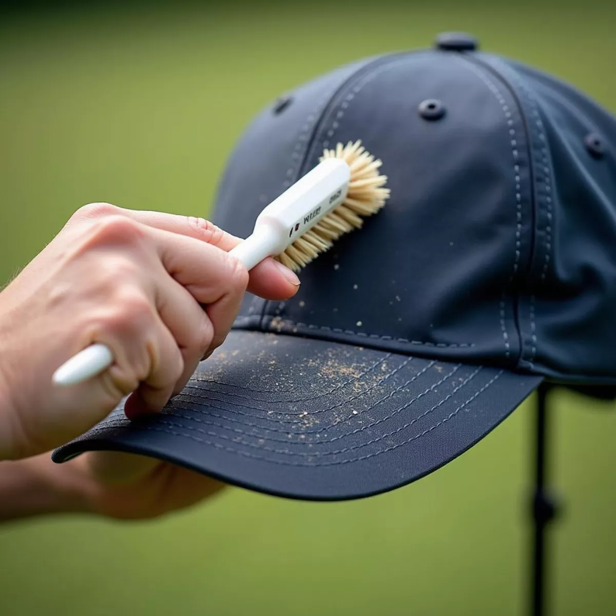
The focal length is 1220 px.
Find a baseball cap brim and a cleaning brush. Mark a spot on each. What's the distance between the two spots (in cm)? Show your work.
Baseball cap brim: pixel (314, 415), depth ≈ 46.1 cm
Cleaning brush: pixel (287, 229), depth ≈ 47.5 cm
Offset in the image plane ≈ 7.2 cm
Depth offset = 47.5 - 46.1 = 1.4 cm
Total distance = √(offset in the image plane² + depth offset²) = √(7.2² + 1.4²) = 7.3 cm
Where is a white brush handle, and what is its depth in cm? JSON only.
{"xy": [252, 249], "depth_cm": 46.2}
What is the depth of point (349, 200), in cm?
51.3
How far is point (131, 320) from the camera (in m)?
0.407
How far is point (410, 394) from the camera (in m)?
0.478
